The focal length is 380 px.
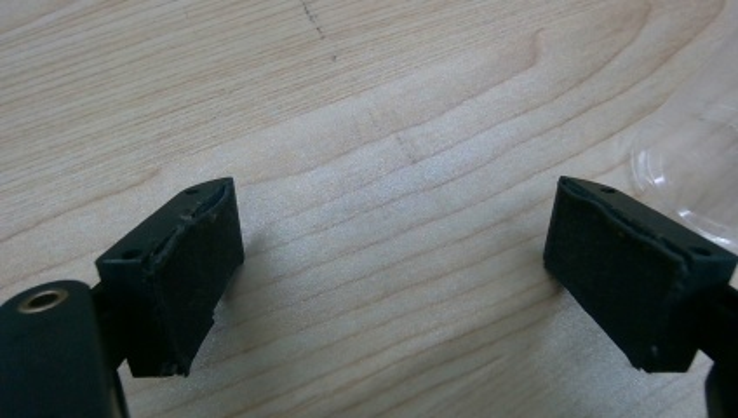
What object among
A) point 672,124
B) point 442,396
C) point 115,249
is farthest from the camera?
point 672,124

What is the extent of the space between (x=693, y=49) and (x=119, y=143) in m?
0.195

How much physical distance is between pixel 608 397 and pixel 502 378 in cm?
2.5

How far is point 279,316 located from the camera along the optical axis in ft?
0.309

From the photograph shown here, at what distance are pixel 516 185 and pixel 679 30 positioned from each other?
0.095 m

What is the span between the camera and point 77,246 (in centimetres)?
10.1

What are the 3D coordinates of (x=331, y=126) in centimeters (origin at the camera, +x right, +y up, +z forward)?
(-1.2, 2.6, 11.7)

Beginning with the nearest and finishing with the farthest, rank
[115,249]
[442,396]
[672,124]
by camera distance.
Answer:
[115,249], [442,396], [672,124]

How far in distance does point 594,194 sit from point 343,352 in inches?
2.59

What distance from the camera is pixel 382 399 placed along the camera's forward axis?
8.7 centimetres

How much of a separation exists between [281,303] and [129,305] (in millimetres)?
39

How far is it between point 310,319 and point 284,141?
0.175ft

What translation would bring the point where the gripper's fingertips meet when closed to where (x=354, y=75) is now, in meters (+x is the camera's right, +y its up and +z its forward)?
(-0.015, 0.046, 0.014)

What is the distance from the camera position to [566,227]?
0.271 ft

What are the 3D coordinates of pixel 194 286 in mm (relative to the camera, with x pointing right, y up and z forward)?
(-33, -15, 72)

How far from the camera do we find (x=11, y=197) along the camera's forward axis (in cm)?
10.6

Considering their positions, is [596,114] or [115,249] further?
[596,114]

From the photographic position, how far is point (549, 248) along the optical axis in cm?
9.7

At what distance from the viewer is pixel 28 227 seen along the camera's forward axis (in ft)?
0.337

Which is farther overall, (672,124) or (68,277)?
(672,124)

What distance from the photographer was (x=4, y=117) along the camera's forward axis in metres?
0.117

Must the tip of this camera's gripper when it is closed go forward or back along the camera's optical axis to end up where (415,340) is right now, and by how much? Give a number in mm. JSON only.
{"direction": "back", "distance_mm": 19}

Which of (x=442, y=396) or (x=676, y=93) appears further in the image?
(x=676, y=93)

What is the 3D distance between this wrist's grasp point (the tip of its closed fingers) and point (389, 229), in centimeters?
1.0

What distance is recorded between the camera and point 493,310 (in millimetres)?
95

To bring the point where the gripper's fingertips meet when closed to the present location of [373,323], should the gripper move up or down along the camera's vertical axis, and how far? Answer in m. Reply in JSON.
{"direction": "down", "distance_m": 0.026}

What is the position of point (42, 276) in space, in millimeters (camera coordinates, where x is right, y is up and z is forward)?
(-85, -17, 97)
